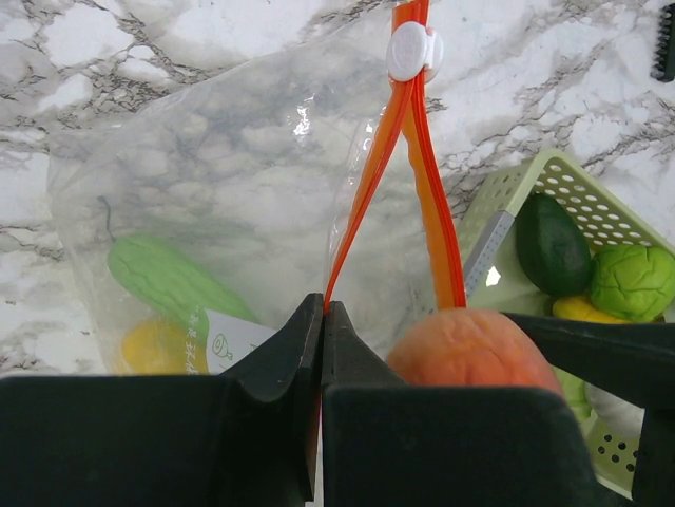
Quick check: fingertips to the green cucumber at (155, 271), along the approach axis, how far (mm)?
~87 mm.
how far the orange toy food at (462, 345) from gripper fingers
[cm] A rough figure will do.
~5 cm.
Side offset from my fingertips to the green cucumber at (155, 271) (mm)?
116 mm to the left.
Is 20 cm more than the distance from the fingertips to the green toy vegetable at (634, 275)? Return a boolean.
False
